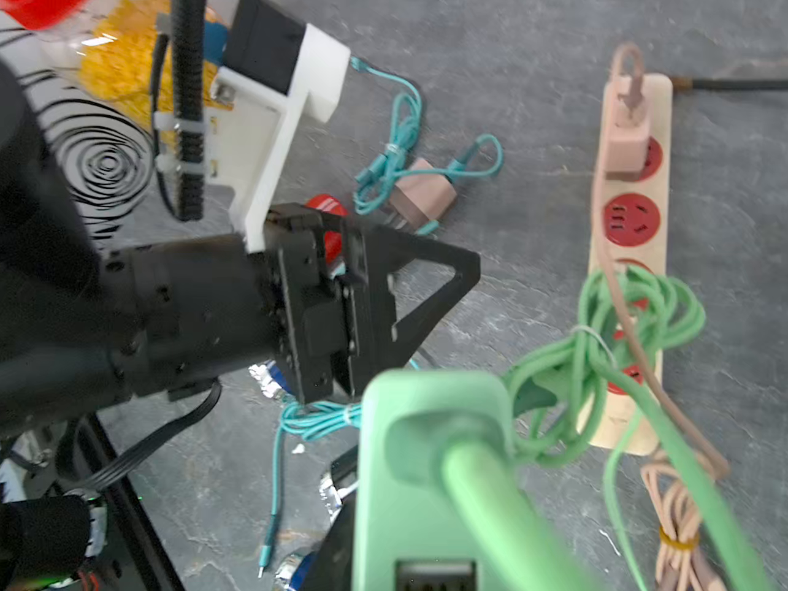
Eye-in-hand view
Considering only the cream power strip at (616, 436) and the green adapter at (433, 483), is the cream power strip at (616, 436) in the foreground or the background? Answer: the background
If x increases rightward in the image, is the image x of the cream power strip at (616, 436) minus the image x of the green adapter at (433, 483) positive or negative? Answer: positive
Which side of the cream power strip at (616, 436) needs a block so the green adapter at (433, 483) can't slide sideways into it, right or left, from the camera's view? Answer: left
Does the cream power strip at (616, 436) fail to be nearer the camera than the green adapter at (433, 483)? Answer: yes
